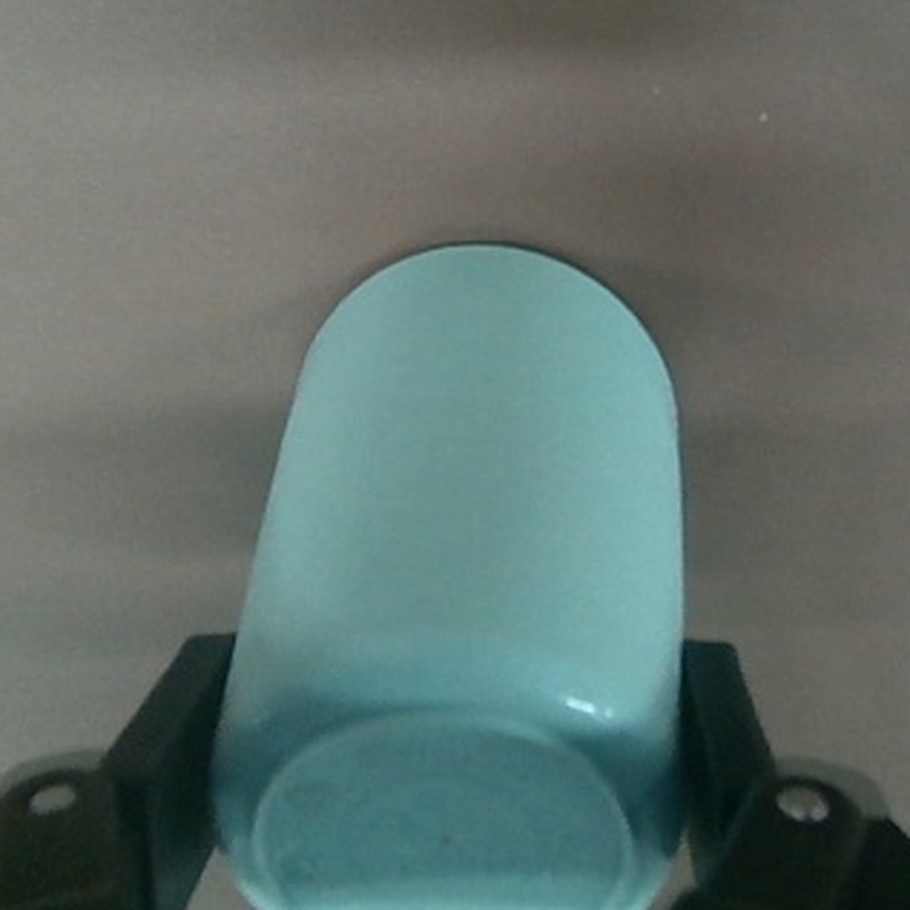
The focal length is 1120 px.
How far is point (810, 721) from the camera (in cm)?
22.8
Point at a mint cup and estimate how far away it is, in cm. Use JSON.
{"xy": [449, 782], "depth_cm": 12.1}
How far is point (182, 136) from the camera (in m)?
0.179
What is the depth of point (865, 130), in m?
0.175
